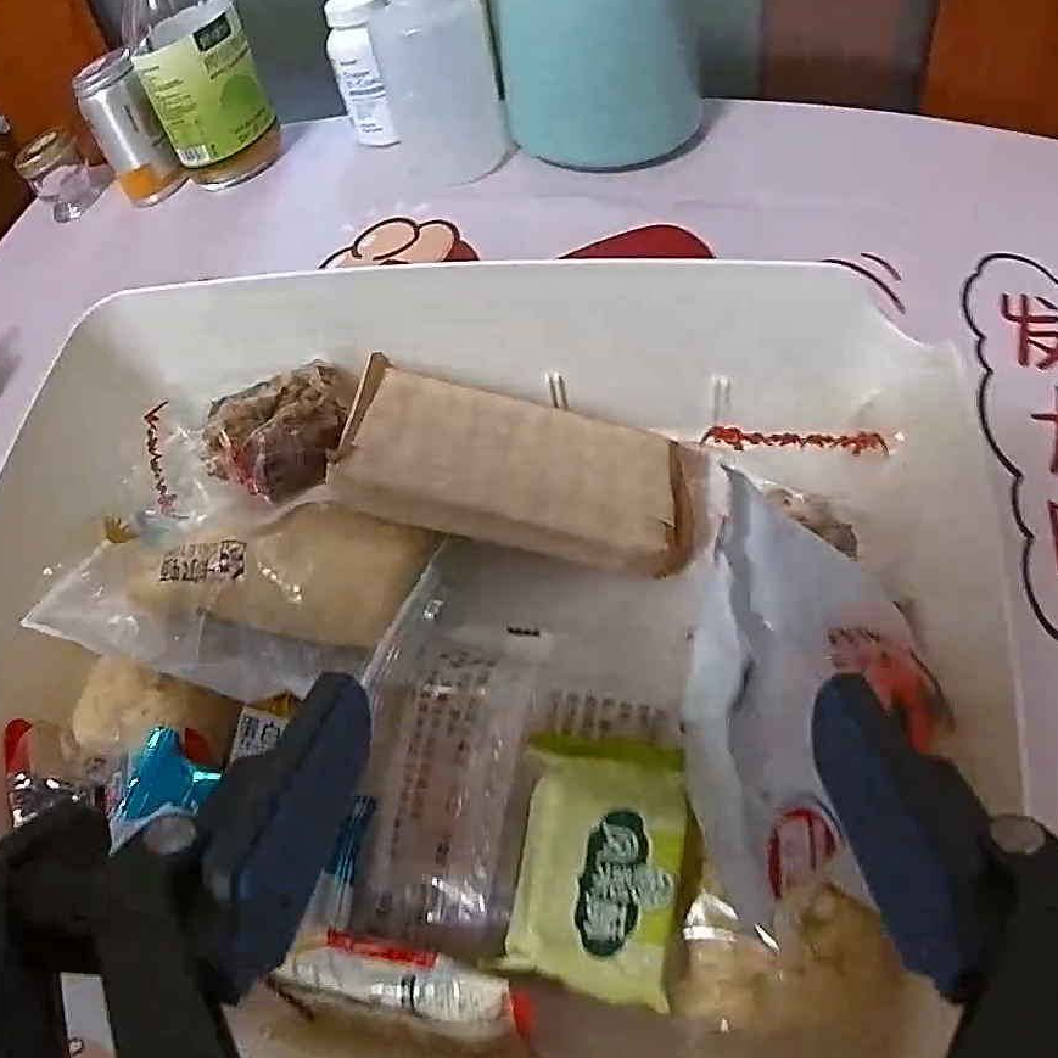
[request] Which of the long tan wafer bar or the green packet @ x=608, y=872 would a ball rolled straight from the camera at constant speed hit first, if aimed at each in turn? Return JSON.
[reply] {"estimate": "the green packet"}
[request] If the long tan wafer bar were perfectly sharp in this shot, would any blur on the green packet @ x=608, y=872 come from it being in front of the focus or behind the focus? Return JSON.
[reply] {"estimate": "in front of the focus"}
[request] If a waterline drawn on the image rose steadily from its bottom edge, which of the long tan wafer bar or the green packet @ x=608, y=872 would it reach last? Return JSON.
[reply] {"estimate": "the long tan wafer bar"}
